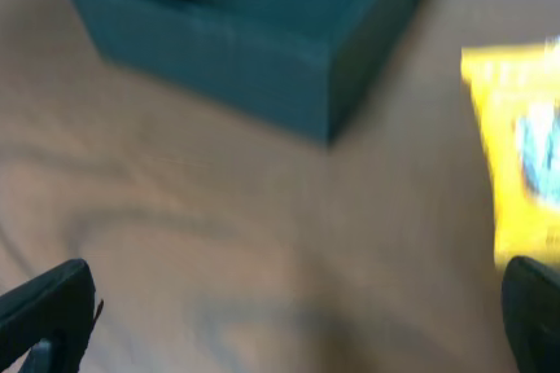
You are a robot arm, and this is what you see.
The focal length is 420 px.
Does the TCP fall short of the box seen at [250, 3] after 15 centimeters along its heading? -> Yes
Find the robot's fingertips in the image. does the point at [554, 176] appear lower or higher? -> Higher
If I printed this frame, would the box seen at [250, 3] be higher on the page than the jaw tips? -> Yes
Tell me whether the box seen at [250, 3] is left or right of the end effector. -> left
